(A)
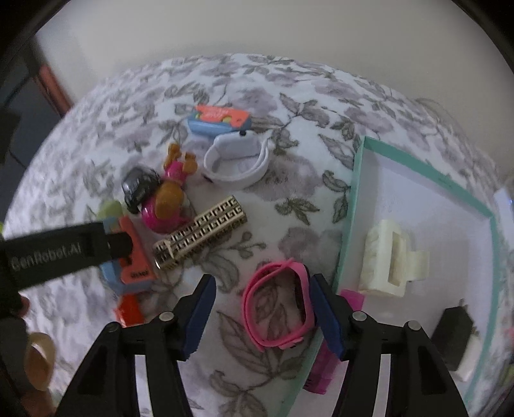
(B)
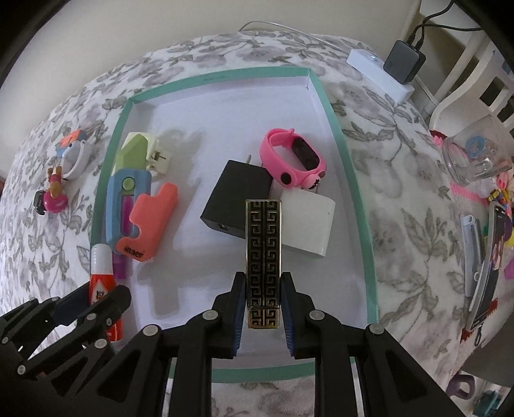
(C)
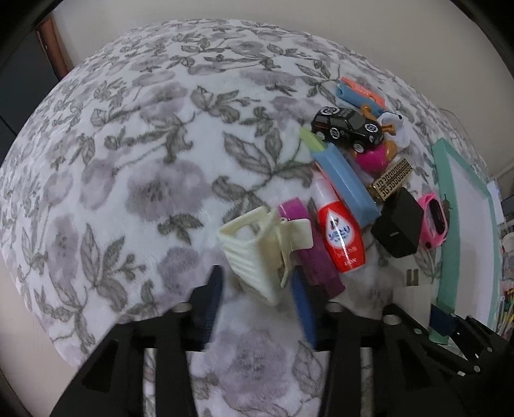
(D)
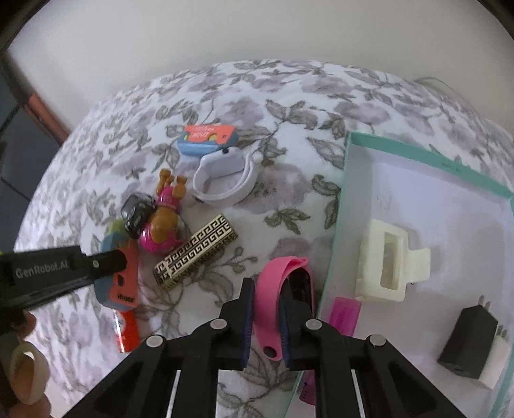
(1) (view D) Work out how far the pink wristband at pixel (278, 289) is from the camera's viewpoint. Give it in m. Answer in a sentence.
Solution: The distance between the lens and the pink wristband at pixel (278, 289) is 0.099 m.
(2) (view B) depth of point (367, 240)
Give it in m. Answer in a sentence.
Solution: The camera is separated from point (367, 240) by 0.130 m.
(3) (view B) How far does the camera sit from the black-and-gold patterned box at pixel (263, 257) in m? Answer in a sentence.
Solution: Looking through the camera, the black-and-gold patterned box at pixel (263, 257) is about 0.108 m away.
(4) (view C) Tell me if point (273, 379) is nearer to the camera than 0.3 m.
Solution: Yes.
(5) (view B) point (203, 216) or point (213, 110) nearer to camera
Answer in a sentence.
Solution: Of point (203, 216) and point (213, 110), the shallower in depth is point (203, 216).
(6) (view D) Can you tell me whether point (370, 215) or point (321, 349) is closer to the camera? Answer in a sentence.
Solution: Comparing point (370, 215) and point (321, 349), the smaller distance from the camera belongs to point (321, 349).
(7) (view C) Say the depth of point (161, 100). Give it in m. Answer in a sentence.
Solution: Seen from the camera, point (161, 100) lies at a depth of 0.181 m.
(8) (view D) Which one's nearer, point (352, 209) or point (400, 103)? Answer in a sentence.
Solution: For point (352, 209) versus point (400, 103), closer to the camera is point (352, 209).
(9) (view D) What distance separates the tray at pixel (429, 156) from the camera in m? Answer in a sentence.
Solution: The depth of the tray at pixel (429, 156) is 0.143 m.
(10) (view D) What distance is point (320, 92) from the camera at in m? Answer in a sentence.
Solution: The camera is separated from point (320, 92) by 0.247 m.
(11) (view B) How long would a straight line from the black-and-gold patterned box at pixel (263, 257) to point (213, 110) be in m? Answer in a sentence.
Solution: The straight-line distance between the black-and-gold patterned box at pixel (263, 257) and point (213, 110) is 0.175 m.
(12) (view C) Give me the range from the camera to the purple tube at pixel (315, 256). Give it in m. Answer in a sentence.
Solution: The purple tube at pixel (315, 256) has a depth from the camera of 0.135 m.
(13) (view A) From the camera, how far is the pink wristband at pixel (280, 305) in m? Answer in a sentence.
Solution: The pink wristband at pixel (280, 305) has a depth from the camera of 0.135 m.
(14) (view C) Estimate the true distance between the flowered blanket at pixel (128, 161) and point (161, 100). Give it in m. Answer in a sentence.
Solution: The distance of the flowered blanket at pixel (128, 161) from point (161, 100) is about 0.090 m.
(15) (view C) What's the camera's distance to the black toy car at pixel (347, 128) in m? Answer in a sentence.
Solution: Looking through the camera, the black toy car at pixel (347, 128) is about 0.145 m away.
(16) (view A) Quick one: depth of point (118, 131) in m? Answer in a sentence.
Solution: Seen from the camera, point (118, 131) lies at a depth of 0.228 m.
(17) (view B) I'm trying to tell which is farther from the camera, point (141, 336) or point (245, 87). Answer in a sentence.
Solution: Between point (141, 336) and point (245, 87), the object deeper in the scene is point (245, 87).
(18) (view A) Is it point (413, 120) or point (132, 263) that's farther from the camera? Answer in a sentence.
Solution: Of the pair point (413, 120) and point (132, 263), the one farther out is point (413, 120).
